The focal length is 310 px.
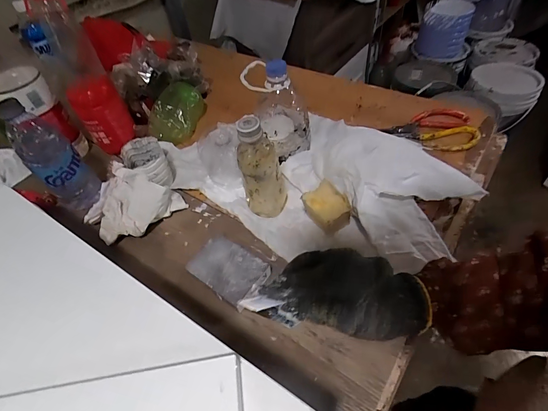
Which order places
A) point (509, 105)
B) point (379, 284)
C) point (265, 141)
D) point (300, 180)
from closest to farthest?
point (379, 284)
point (265, 141)
point (300, 180)
point (509, 105)

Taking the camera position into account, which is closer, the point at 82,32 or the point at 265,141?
the point at 265,141

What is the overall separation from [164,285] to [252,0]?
4.234 ft

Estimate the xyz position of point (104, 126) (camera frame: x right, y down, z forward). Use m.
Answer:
(-0.316, -0.147, 0.586)

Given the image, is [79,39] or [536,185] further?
[536,185]

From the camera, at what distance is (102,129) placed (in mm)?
589

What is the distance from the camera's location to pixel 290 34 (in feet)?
4.32

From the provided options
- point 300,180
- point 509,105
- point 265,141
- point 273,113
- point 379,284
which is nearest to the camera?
point 379,284

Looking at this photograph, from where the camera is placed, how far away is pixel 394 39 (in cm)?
177.0

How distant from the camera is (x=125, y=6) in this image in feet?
3.79

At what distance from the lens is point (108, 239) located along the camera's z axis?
0.48 metres

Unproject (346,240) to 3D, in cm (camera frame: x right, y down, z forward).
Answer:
(10.5, 5.1, 45.9)

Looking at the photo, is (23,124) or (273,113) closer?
(23,124)

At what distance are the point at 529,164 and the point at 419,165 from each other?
4.443ft

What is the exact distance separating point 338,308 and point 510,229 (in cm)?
150.8

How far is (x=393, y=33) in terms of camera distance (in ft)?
5.65

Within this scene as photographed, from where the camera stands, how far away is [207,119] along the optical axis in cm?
76.3

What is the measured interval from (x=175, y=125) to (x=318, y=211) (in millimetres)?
382

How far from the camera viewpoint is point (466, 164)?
0.52 m

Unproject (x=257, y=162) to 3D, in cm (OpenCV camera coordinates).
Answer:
(-2.2, -5.4, 40.2)

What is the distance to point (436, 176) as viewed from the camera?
1.577 feet

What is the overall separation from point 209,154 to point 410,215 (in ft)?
1.09

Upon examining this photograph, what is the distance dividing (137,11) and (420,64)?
4.128 ft
